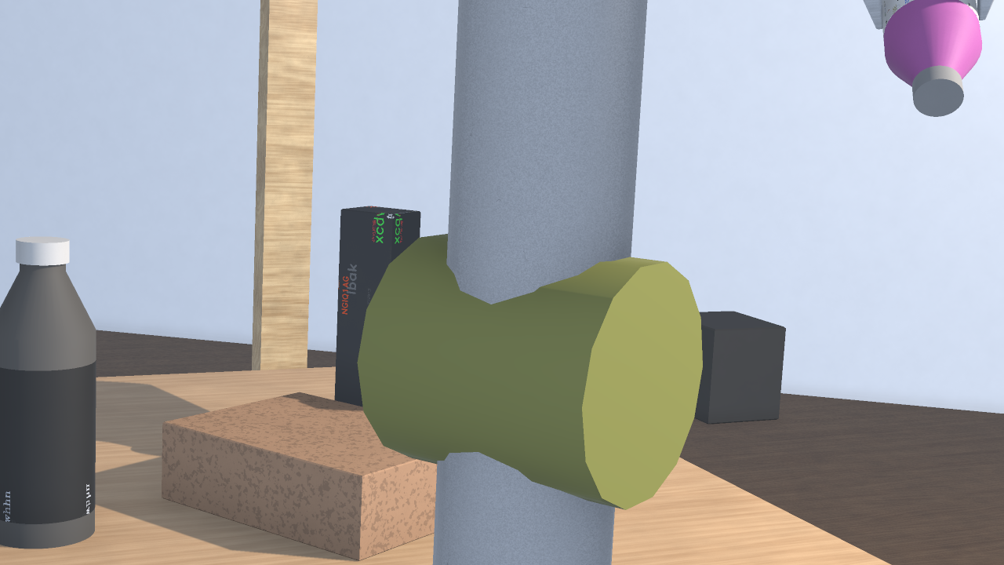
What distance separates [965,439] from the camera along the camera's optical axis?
12.947 feet

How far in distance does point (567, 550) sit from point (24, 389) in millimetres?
398

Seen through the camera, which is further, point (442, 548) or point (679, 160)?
point (679, 160)

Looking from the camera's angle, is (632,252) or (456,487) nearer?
(456,487)

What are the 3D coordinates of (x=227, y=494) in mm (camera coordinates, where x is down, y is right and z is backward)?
(134, -173, -898)

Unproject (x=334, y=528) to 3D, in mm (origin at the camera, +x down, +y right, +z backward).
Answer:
(146, -99, -845)

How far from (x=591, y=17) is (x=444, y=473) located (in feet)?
0.619

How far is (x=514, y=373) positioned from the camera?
0.527 meters

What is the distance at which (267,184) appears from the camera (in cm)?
290.7

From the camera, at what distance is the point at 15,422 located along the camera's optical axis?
2.687 feet

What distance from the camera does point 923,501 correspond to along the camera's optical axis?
3.341m

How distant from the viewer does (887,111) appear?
424.0 centimetres

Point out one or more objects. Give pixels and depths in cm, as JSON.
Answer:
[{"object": "bottle", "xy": [46, 403], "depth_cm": 81.9}]

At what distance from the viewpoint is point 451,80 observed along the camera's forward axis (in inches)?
177.11

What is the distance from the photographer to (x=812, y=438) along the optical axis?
387.9cm

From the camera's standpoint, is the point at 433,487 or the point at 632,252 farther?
the point at 632,252

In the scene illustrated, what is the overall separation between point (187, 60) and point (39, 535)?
401.2cm

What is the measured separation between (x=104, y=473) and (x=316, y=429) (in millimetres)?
168
